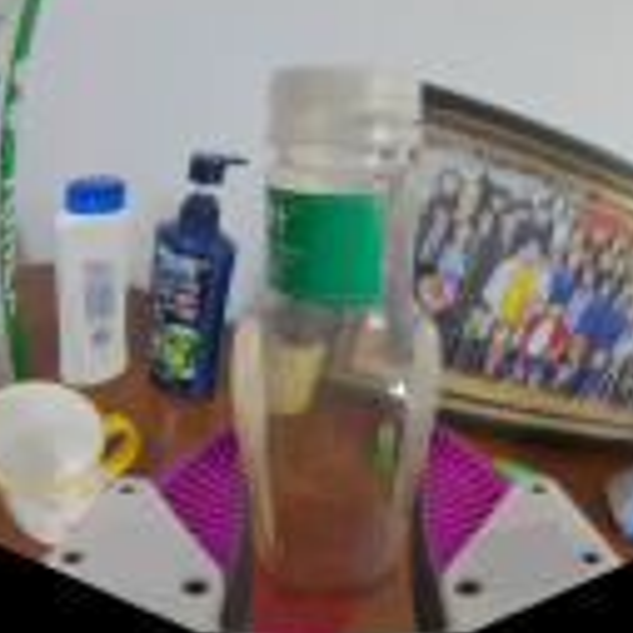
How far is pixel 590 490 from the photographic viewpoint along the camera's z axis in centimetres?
40.7

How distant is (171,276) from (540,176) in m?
0.375

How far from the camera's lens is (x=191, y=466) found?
11.1 centimetres

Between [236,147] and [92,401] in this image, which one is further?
[236,147]

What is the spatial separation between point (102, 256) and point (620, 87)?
0.615 m

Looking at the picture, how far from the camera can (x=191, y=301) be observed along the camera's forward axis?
0.368m

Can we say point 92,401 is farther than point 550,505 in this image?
Yes

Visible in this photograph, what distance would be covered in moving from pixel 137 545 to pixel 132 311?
1.645ft

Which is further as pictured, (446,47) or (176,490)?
(446,47)

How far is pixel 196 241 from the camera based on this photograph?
1.153 feet

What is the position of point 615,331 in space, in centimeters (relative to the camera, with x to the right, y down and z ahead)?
(35.1, 3.1, 42.7)

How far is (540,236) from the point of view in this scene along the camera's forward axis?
409mm

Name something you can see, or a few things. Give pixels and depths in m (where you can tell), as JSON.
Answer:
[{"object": "dark blue pump bottle", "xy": [201, 271], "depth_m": 0.356}, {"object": "framed group photograph", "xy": [575, 286], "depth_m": 0.418}, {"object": "clear plastic bottle", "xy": [331, 346]}, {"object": "small white-capped bottle", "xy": [97, 276], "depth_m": 0.347}, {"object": "small cream cup", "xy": [42, 456], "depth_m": 0.268}]

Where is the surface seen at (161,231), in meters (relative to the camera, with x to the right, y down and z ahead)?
(-0.135, -0.070, 0.357)

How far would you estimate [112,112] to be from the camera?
0.489m

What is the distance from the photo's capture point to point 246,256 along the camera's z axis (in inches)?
21.63

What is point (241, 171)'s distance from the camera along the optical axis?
50.1cm

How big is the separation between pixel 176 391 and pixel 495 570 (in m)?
0.391
